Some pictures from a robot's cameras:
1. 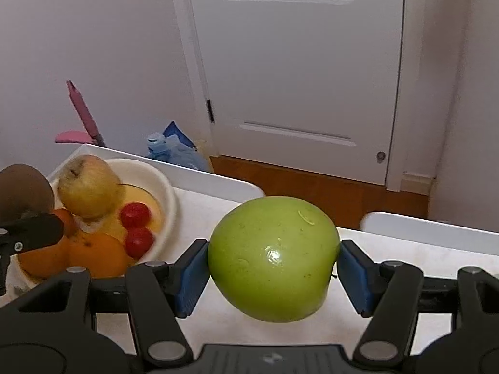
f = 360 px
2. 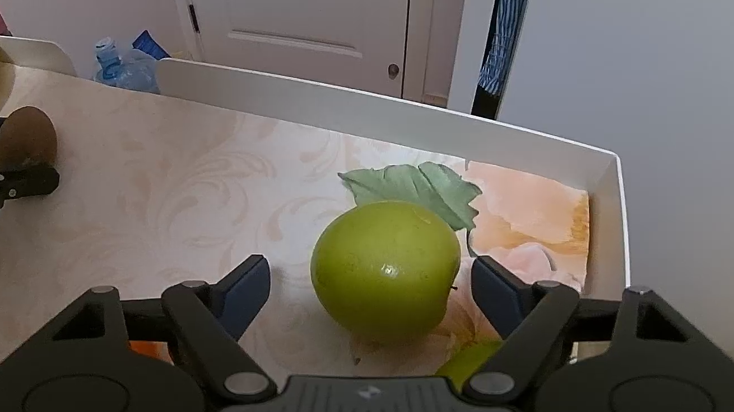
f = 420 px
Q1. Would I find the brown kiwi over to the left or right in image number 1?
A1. left

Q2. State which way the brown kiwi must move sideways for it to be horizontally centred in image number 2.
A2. right

